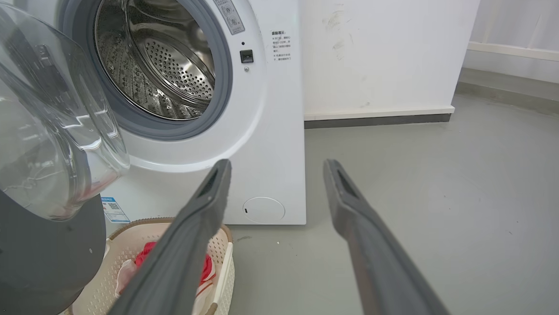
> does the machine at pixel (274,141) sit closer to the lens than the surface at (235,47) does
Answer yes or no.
no
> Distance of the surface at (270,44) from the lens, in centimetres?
39.1 centimetres
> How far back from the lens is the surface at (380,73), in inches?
39.0 inches
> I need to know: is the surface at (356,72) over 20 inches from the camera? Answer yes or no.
yes
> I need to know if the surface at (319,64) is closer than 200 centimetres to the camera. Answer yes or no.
yes
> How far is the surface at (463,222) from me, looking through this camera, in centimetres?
67.1 centimetres
